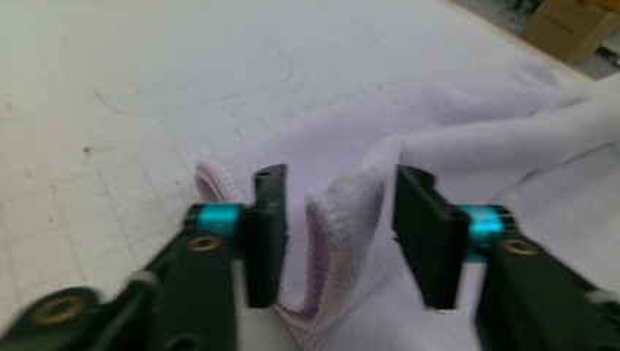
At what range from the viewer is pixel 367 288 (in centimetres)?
13.5

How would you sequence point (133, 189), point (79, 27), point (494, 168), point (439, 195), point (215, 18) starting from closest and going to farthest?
point (439, 195) < point (133, 189) < point (494, 168) < point (79, 27) < point (215, 18)

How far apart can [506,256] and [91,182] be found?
174 mm

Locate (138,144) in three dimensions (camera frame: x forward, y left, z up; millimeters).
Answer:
(177, 96, 17)

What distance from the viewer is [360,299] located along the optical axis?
13.2 centimetres

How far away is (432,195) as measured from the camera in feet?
0.28

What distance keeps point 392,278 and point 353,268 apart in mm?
68

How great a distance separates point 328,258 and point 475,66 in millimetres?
358

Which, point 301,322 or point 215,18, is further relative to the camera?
point 215,18

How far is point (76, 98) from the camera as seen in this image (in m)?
0.19

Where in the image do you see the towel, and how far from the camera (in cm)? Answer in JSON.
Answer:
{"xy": [467, 138], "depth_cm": 17.4}

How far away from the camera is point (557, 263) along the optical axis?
0.06m

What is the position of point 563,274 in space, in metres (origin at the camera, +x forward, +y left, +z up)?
(0.060, -0.048, -0.019)

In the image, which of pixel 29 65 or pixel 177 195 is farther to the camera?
pixel 29 65

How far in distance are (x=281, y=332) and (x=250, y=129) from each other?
12.4 centimetres

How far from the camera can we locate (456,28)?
1.412 feet

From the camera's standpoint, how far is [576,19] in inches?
81.91

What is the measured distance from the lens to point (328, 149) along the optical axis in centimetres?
19.2
